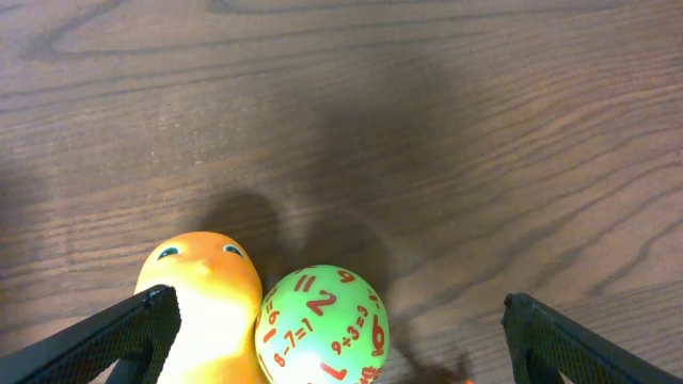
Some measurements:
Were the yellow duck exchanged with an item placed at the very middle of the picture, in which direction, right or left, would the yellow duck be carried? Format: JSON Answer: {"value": "right"}
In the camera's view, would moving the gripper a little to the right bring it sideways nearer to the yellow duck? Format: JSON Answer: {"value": "no"}
